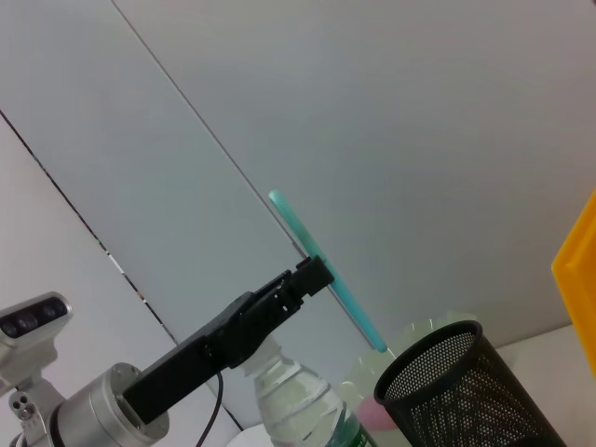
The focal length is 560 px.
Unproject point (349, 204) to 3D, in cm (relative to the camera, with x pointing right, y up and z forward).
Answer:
(4.9, 2.2, 60.5)

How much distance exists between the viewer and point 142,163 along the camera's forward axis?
79.4 centimetres

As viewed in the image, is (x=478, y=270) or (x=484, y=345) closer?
(x=484, y=345)

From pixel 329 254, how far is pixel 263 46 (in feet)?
0.795

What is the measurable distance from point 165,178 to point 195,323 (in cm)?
25.9

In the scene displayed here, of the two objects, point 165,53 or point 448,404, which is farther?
point 165,53

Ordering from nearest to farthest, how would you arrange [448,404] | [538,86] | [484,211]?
[448,404]
[538,86]
[484,211]

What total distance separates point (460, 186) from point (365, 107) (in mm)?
116

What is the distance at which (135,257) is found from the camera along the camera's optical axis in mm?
923

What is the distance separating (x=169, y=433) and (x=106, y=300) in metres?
0.238

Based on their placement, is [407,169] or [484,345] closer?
[484,345]

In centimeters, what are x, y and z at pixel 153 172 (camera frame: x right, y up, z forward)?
(-21.1, 7.3, 78.9)

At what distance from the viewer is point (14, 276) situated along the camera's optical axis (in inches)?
34.04

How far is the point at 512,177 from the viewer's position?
48.9 cm

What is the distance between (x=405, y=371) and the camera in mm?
388

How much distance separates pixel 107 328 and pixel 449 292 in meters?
0.582

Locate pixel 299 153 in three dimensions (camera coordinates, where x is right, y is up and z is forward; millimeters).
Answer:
(-5, 78, 614)

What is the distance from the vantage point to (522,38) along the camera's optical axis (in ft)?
1.426

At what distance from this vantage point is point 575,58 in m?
0.421

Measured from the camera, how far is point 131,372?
0.407 metres

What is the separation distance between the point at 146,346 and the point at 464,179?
639 mm

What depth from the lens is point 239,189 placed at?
0.699 meters

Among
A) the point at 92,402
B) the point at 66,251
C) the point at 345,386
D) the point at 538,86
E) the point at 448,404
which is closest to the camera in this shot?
the point at 448,404
